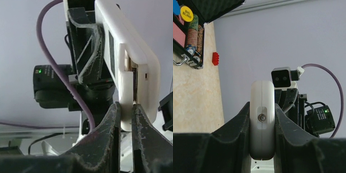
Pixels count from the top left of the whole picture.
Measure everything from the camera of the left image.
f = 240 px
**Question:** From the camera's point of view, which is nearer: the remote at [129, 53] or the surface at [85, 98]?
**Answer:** Pretty sure it's the remote at [129, 53].

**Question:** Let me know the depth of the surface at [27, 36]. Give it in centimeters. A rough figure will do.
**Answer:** Close to 70 cm.

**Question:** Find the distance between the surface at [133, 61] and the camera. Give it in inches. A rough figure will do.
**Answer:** Close to 5 in.

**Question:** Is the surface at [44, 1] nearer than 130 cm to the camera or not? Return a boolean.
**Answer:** True

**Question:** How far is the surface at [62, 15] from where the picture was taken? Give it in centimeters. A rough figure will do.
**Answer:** I'd estimate 68 cm.

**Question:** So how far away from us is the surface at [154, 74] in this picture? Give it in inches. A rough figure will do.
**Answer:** Estimated at 5 in.

